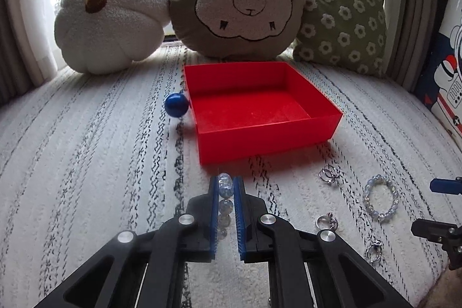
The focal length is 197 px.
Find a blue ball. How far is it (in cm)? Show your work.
Position in the image: (176, 105)
Edge pixels: (171, 93), (182, 116)
Size in pixels = √((182 − 171)² + (116 − 93)²) = 25 px
True size ≈ 3.5 cm
Depth = focal length × true size ÷ size in pixels = 197 × 3.5 ÷ 25 = 27.6 cm
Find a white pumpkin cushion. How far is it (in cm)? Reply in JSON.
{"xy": [110, 18], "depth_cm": 33.1}
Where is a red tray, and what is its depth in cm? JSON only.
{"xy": [264, 144], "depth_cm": 22.8}
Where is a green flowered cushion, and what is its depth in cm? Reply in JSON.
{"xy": [341, 15], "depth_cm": 41.8}
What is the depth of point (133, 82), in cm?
38.7
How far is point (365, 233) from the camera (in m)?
0.155
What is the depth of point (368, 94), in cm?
40.7
